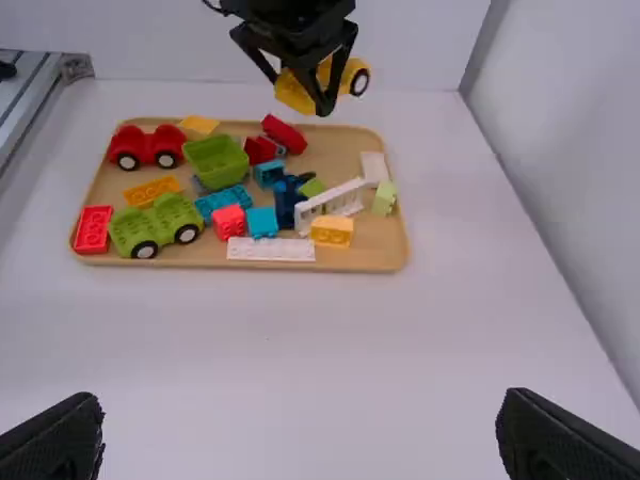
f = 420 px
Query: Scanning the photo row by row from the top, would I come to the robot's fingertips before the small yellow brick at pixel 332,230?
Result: no
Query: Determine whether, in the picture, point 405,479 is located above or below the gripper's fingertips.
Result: below
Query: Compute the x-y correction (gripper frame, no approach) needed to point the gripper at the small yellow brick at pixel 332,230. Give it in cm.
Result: 3.4 cm to the right, 10.2 cm down
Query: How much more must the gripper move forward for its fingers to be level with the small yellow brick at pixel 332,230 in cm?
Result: 36.7 cm
